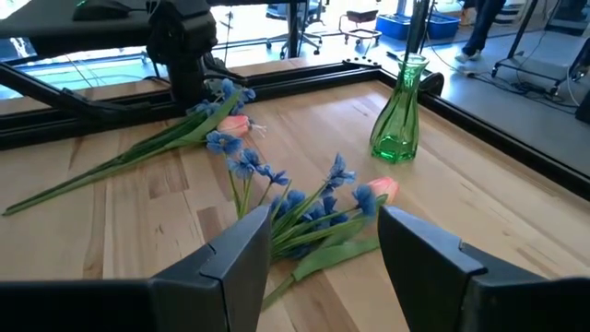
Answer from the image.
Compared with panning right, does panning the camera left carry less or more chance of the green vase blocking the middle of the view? Less.
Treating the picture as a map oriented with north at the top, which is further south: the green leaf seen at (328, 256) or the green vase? The green leaf.
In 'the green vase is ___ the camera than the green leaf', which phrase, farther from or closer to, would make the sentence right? Farther from.
